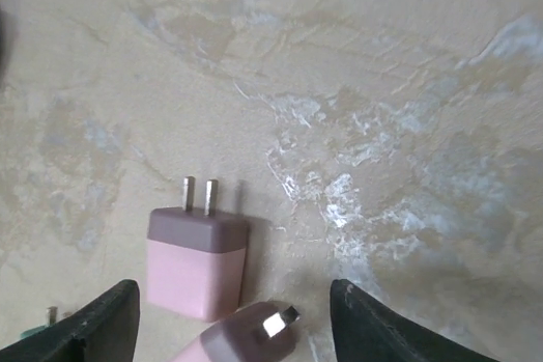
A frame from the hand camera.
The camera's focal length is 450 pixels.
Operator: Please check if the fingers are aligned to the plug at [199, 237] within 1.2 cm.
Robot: no
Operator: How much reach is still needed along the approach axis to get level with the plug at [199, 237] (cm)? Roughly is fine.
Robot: 4 cm
